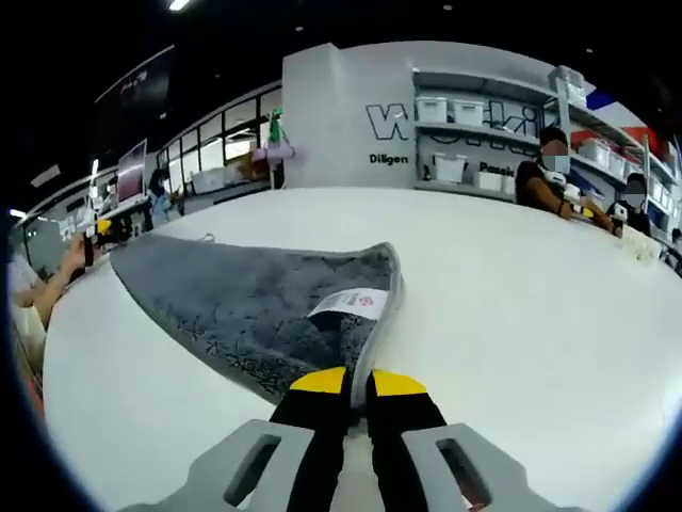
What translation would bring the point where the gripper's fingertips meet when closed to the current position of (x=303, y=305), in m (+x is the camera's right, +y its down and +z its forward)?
(-0.050, -0.025, 0.041)

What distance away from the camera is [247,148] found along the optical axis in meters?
3.485

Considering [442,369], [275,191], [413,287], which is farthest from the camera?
[275,191]

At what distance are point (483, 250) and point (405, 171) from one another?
2.406 m

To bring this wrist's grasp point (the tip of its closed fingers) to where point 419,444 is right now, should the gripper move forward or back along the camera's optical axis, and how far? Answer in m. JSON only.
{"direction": "back", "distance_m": 0.074}

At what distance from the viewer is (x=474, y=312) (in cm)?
16.9

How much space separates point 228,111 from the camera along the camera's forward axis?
3.225 meters

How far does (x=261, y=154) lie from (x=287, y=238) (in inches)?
84.87

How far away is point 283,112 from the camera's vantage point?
235.2cm

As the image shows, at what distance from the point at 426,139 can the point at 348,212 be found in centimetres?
224.3

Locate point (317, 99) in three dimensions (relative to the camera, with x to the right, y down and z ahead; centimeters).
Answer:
(-45.6, -206.7, 222.4)

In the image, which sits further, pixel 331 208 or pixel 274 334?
pixel 331 208

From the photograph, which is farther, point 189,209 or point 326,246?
point 189,209

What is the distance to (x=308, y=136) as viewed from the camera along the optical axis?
2471 mm

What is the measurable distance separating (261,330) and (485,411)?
0.152 m

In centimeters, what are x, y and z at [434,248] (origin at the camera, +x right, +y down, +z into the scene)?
(11.2, -2.5, 29.9)

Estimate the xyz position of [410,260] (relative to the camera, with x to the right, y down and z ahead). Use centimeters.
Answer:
(6.8, -0.6, 26.4)

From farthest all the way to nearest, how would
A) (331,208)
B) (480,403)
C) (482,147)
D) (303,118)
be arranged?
(303,118)
(482,147)
(331,208)
(480,403)

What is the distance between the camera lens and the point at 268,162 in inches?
86.34

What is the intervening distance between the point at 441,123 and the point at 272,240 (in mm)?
1880

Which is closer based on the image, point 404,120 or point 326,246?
point 326,246

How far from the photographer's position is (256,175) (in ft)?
8.499

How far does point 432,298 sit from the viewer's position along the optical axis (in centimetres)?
19.2

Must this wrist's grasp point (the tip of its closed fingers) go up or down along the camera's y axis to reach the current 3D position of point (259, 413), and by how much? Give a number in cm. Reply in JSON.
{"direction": "down", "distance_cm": 2.4}

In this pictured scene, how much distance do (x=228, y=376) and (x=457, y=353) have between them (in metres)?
0.150

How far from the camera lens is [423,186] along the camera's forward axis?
191.1 centimetres

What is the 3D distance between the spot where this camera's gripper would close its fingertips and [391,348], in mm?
20
